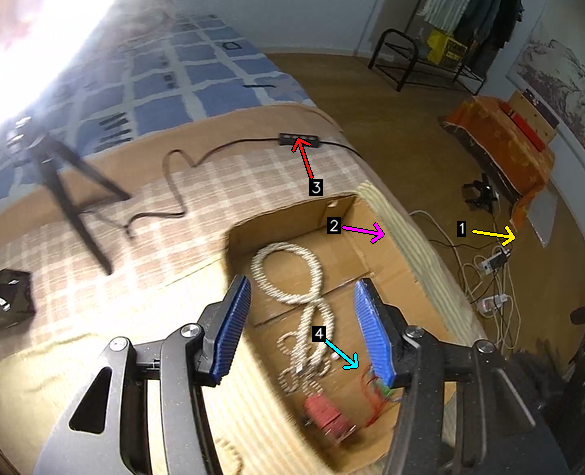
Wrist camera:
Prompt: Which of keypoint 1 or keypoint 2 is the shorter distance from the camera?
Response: keypoint 2

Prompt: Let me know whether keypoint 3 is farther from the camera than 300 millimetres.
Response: Yes

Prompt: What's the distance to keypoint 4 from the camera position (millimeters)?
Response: 242

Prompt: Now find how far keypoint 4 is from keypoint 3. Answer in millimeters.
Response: 342

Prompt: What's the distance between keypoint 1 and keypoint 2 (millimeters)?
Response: 1204

